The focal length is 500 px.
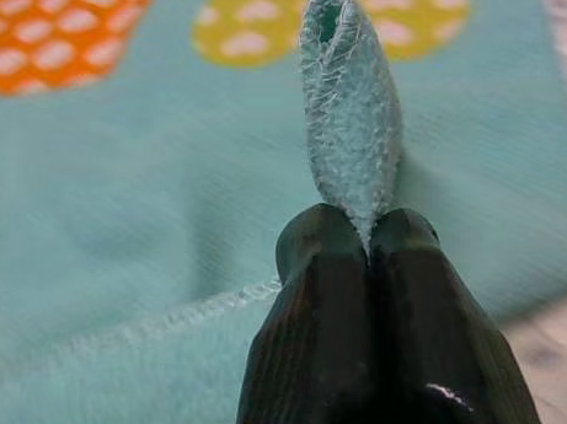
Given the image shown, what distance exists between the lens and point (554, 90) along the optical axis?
0.143m

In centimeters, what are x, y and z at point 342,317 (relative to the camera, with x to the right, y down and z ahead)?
(0.8, 1.3, 6.4)

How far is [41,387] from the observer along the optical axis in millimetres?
97

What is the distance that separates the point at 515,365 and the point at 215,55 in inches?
6.25

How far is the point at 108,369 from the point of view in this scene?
0.321ft

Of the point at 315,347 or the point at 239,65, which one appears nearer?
the point at 315,347

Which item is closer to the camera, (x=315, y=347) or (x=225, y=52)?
(x=315, y=347)

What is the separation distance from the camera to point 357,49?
9.2 cm

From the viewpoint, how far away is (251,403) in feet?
0.196

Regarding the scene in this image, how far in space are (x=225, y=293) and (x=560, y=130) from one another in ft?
0.324

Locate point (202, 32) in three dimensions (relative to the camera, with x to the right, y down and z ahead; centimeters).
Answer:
(-3.3, -7.2, 20.5)

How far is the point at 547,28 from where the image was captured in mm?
167

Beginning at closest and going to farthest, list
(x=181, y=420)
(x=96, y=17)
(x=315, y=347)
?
(x=315, y=347) < (x=181, y=420) < (x=96, y=17)

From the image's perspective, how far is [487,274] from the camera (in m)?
0.103

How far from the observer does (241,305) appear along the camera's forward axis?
0.334 feet

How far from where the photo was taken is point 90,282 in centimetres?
11.3

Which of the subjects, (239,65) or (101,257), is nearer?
(101,257)

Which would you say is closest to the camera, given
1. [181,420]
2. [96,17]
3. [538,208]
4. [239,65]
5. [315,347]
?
[315,347]

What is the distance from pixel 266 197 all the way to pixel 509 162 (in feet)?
0.202

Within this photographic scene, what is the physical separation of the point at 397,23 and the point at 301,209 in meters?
0.104

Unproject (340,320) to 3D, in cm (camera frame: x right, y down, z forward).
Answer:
(0.7, 1.4, 6.3)

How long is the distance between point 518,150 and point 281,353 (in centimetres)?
9.4
